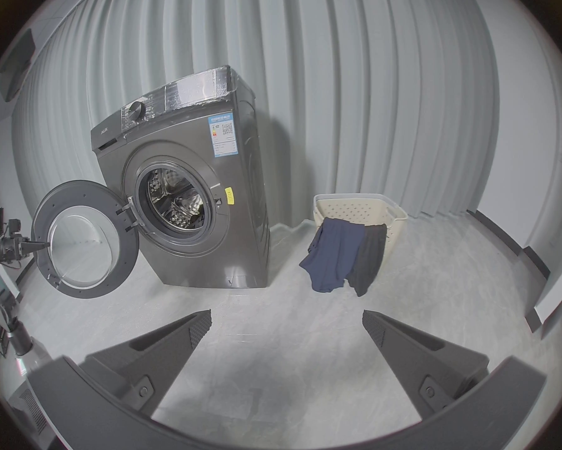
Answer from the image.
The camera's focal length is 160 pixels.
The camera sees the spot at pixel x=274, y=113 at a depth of 81.8 cm.
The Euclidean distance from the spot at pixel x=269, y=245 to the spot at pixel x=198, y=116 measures 71.4 cm.
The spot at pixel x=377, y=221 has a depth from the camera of 78.6 cm.
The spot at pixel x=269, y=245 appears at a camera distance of 92.4 cm.
